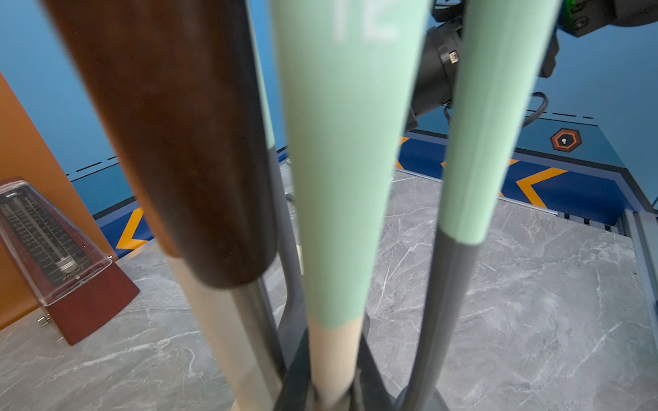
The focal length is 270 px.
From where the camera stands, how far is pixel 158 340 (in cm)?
37.5

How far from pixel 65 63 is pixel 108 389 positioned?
1.364ft

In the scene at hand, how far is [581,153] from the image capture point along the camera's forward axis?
0.500 meters

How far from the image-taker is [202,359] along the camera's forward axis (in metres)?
0.351

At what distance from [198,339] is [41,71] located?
407mm

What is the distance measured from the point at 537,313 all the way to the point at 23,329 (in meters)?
0.713

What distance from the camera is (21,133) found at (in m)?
0.377

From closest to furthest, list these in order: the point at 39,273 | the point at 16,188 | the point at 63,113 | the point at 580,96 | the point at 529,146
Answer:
the point at 16,188, the point at 39,273, the point at 63,113, the point at 580,96, the point at 529,146

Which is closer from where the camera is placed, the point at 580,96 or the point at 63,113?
the point at 63,113

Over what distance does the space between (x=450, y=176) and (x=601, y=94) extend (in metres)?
0.625

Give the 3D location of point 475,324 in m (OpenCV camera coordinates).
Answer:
(0.191, 0.143, 0.356)

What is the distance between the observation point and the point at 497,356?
324 mm

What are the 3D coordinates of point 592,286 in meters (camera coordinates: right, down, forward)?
(0.376, 0.108, 0.384)

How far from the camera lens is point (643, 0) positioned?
15.1 centimetres

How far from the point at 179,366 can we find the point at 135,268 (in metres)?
0.218

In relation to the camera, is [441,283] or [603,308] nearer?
[441,283]

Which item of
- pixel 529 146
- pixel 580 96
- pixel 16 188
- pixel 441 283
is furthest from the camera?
pixel 529 146

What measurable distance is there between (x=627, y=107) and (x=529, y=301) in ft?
1.214

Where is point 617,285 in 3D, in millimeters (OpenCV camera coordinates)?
(412, 106, 382)

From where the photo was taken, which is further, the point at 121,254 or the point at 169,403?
the point at 121,254

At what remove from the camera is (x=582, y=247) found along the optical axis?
0.439 m

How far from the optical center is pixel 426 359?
0.083 metres

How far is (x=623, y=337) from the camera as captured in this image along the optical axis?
329 mm
